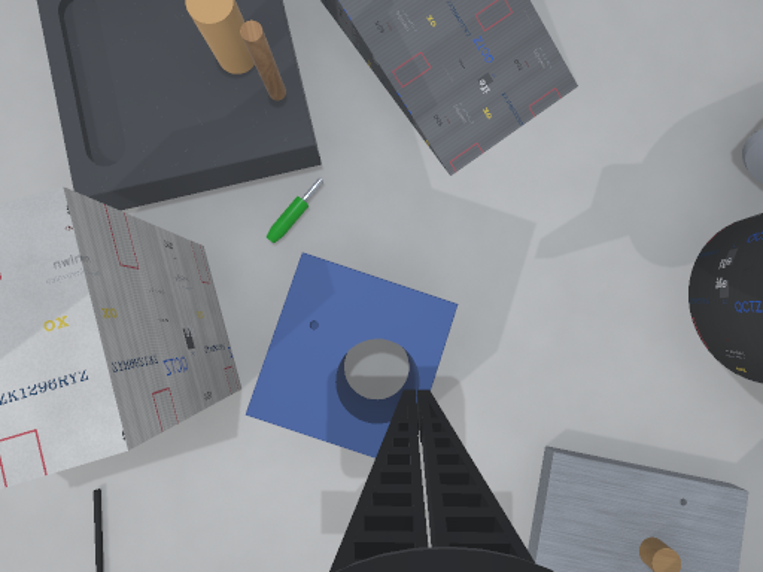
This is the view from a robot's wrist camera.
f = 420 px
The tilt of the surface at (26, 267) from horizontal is 0 degrees.
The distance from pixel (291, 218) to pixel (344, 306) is 8.3 centimetres.
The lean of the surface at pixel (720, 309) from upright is 2 degrees.
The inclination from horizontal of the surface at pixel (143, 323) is 90 degrees.
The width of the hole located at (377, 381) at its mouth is 4.0 centimetres.
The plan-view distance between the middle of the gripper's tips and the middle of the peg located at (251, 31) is 17.8 centimetres.
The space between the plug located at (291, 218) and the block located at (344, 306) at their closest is 2.8 centimetres.
